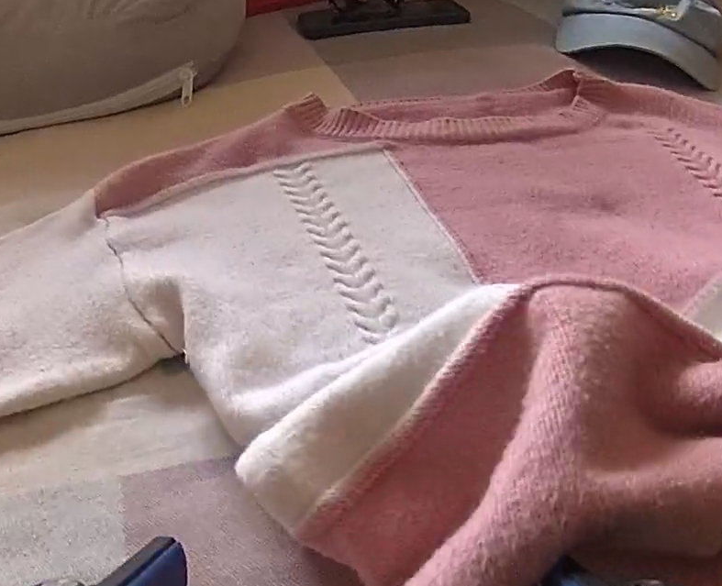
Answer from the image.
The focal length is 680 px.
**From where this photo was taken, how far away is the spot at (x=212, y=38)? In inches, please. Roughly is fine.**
21 in, roughly.

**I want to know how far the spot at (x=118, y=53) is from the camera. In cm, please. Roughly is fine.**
It's roughly 49 cm from the lens.

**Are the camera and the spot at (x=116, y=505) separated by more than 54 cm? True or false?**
false

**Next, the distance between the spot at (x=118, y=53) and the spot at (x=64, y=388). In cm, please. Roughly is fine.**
Close to 33 cm.

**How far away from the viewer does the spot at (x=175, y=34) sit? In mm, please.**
That's 503 mm.

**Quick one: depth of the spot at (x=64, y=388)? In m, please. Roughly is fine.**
It's roughly 0.26 m from the lens.

